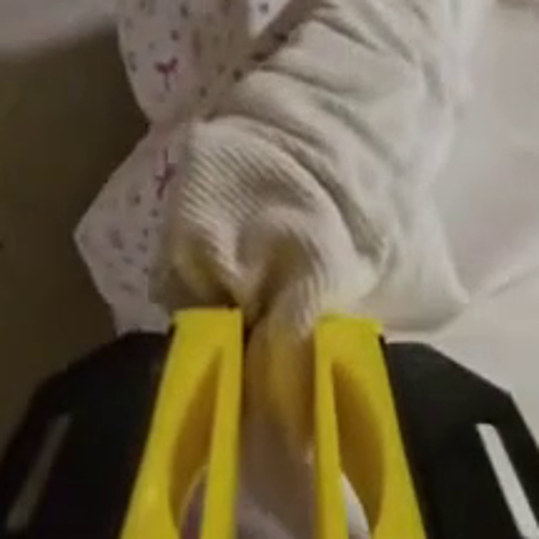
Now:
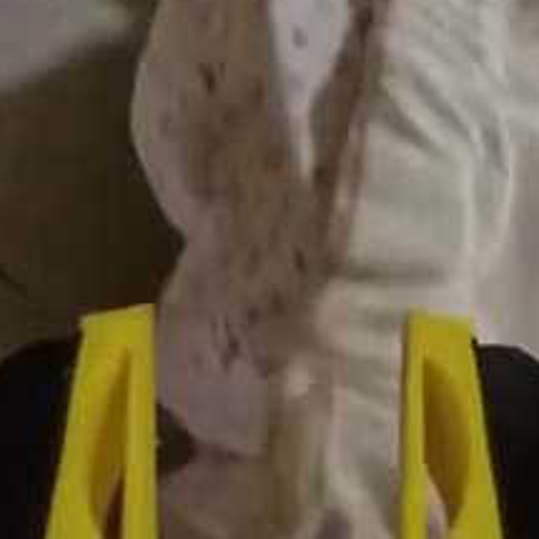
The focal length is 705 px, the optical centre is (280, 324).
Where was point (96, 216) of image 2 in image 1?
[77, 185]
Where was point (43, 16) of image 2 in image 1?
out of view
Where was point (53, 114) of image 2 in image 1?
[52, 85]
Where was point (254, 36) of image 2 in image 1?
out of view
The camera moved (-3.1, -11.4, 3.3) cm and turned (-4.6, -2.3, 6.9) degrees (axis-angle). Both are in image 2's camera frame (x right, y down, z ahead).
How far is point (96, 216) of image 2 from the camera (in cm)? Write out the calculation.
Match in image 1: (77, 185)
Lens distortion: too large to triangulate
Depth ≈ 112.9 cm
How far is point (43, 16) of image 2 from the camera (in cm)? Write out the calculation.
Match in image 1: out of view, so can't triangulate
Depth ≈ 113.4 cm
